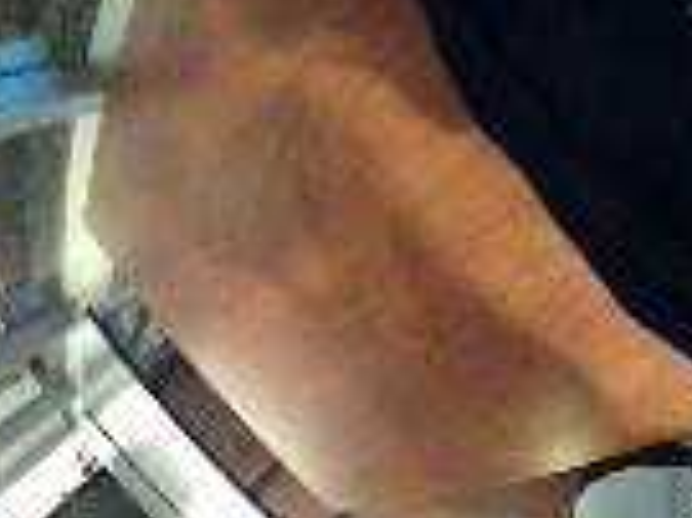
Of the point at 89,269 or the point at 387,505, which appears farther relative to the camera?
the point at 89,269

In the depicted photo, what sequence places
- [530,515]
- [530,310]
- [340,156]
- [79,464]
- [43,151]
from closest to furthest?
[530,310] → [340,156] → [43,151] → [530,515] → [79,464]

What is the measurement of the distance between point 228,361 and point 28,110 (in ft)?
2.490

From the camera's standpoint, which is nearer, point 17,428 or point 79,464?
point 17,428

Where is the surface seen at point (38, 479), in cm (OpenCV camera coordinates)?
(-362.6, 243.7, 323.4)

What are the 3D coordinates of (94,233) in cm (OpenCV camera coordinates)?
(-39.2, -4.9, 54.1)

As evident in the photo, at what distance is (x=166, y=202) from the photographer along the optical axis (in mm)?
412

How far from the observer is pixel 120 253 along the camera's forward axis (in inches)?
20.56

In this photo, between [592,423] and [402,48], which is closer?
[402,48]

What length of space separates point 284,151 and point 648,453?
1343mm

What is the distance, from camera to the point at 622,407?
0.235 metres

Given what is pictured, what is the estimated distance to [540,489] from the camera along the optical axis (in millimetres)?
1208

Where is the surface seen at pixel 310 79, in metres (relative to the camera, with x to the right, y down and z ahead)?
(-0.026, -0.132, 0.271)

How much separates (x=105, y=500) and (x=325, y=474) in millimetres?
4532

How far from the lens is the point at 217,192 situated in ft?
1.194

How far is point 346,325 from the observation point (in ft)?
1.135

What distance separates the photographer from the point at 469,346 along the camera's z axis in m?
0.288

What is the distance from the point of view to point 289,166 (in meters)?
0.310

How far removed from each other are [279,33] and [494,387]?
1.061ft

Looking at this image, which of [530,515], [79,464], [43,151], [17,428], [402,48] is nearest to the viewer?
[402,48]

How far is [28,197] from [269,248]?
1.401 meters

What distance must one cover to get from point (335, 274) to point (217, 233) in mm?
143

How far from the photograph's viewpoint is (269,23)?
0.268 metres
